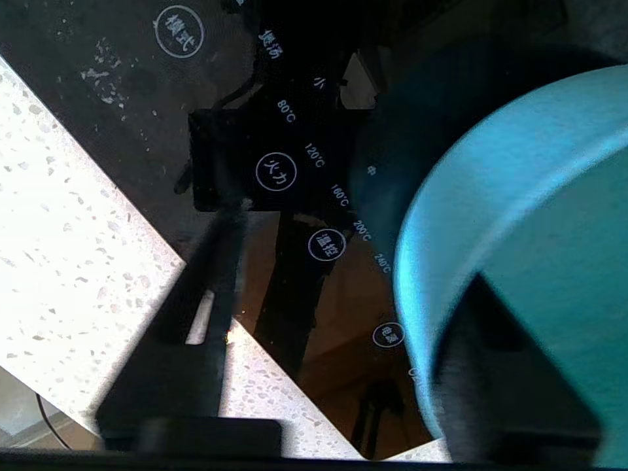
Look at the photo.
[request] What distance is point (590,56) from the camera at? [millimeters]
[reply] 119 millimeters.
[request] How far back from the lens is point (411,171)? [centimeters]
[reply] 13.1 centimeters.
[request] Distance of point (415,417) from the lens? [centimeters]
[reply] 19.1 centimeters.
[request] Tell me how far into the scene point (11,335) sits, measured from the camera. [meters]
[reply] 0.150 meters.
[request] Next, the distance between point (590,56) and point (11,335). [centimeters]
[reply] 20.7 centimeters.
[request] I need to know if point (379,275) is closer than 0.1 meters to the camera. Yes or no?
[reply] No.
